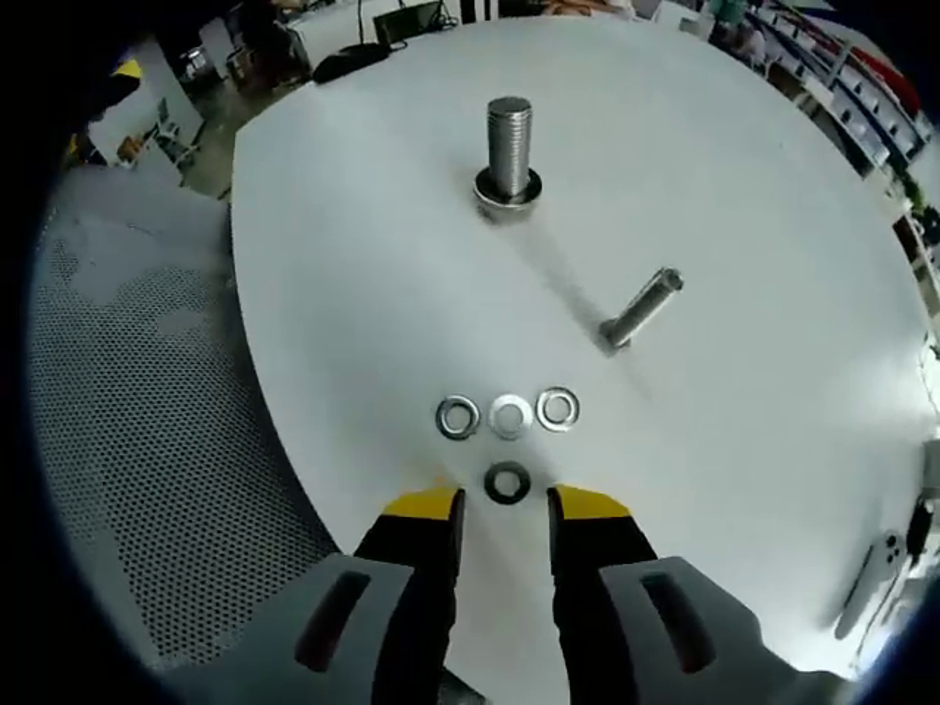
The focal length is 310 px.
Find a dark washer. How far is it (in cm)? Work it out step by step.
Pixel: (507, 482)
Opposite edges: (483, 483), (529, 483)
Span in the image = 529 - 483 = 46 px
Physical span ≈ 2.0 cm
Depth = focal length * physical span / span in the image = 310 * 2.0 / 46 = 13.5 cm
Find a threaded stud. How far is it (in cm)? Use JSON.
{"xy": [510, 152], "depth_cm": 11.9}
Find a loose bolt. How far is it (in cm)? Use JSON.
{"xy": [642, 309], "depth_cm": 10.3}
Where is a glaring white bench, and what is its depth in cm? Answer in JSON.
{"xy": [735, 221], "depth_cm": 16.3}
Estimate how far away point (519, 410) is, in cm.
13.4
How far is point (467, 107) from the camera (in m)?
0.197
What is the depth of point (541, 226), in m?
0.159
